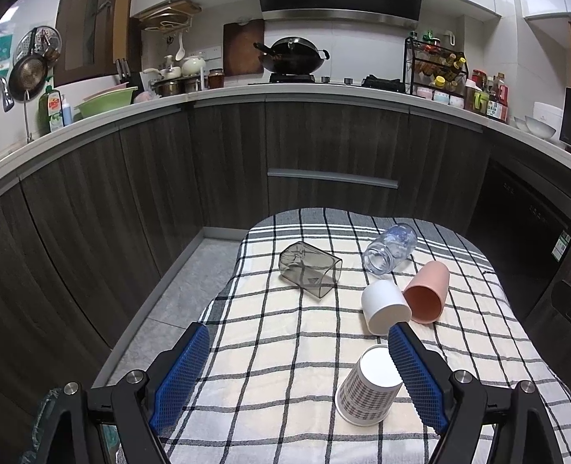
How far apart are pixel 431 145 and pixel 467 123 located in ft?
0.70

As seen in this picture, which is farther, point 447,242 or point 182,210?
point 182,210

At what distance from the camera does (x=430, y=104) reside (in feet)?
2.69

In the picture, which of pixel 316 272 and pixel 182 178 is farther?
pixel 182 178

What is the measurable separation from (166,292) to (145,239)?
31.3 centimetres

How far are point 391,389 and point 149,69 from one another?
6.018 ft

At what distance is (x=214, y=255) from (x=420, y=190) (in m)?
1.09

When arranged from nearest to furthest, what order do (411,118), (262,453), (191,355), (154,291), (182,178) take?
(191,355), (262,453), (411,118), (154,291), (182,178)

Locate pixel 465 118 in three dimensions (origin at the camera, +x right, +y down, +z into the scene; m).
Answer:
(0.746, -0.505, 0.799)

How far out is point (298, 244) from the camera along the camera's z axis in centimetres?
46.1

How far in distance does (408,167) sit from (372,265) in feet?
2.42

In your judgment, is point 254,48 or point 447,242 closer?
point 447,242

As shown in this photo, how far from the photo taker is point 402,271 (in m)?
0.47

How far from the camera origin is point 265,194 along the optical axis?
4.029 ft

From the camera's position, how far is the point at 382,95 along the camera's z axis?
2.821 ft

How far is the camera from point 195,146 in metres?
1.16

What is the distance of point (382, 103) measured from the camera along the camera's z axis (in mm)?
889

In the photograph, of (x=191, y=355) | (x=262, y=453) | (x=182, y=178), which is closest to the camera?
(x=191, y=355)

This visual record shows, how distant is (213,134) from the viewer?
1110 mm

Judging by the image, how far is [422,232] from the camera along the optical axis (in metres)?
0.59

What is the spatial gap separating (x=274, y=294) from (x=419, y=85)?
51.85 inches

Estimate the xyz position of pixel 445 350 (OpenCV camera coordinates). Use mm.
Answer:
(248, 178, 307)

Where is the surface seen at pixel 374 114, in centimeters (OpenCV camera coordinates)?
(35.5, -49.3, 92.4)
